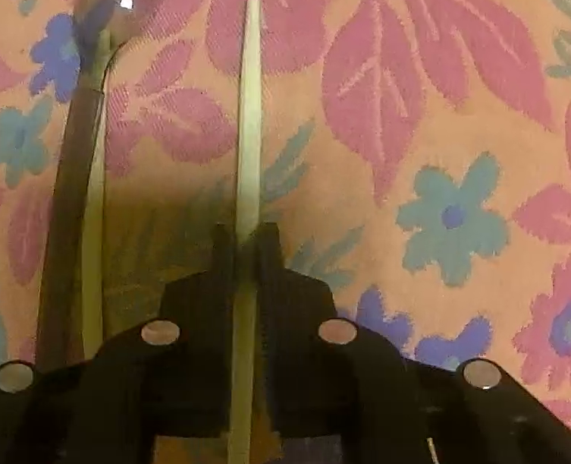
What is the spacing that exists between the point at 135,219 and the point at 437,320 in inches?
3.67

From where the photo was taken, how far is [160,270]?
5.26 inches

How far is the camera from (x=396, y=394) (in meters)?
0.072

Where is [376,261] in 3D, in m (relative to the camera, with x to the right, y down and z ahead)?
(0.026, 0.009, 0.130)

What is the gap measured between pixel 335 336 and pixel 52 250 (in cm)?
9.5

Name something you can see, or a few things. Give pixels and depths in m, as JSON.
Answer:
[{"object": "floral-clothed worktop", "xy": [478, 17], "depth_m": 0.127}, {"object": "dark-handled spoon", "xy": [98, 62], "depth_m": 0.133}, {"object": "pale chopstick", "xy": [250, 123], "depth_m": 0.131}]

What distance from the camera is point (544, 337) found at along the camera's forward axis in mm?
128

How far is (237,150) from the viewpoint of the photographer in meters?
0.131

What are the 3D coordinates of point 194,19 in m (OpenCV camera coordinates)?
(-0.028, -0.065, 0.132)

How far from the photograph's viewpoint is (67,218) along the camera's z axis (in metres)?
0.134

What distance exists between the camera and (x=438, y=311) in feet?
0.426

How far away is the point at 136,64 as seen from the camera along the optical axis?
133 mm

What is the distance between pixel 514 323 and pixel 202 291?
9.3 centimetres

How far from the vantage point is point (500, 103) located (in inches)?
5.02

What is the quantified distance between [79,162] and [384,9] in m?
0.107
